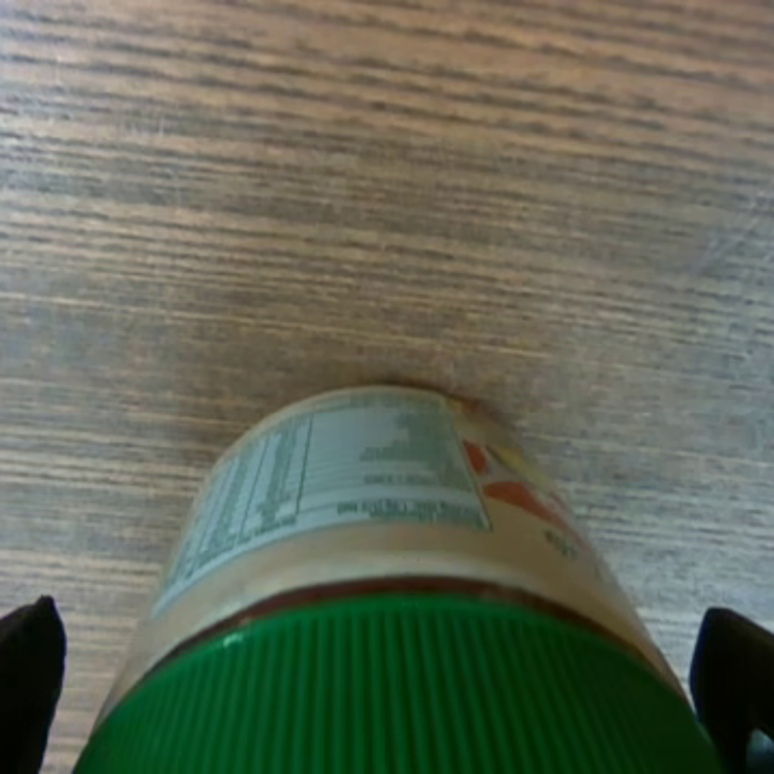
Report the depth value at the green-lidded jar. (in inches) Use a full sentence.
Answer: Along the camera's viewing axis, the green-lidded jar is 2.3 inches out.
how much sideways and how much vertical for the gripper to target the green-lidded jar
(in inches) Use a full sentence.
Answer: Lining the jaws up with the green-lidded jar requires a translation of 0.1 inches right and 1.1 inches up.
